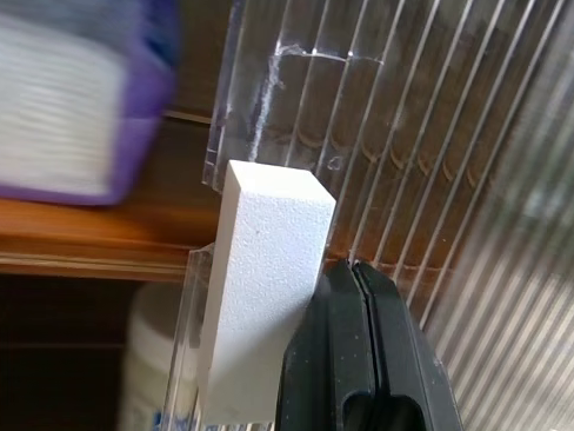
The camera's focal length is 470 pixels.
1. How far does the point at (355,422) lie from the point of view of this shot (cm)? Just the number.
6.6
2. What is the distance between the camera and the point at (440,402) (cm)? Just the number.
6.5
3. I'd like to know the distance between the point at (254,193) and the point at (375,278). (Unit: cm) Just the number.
3.2
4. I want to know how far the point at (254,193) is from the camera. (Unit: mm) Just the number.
84
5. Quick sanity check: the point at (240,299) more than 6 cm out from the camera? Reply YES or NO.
YES
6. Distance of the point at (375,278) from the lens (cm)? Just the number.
9.6
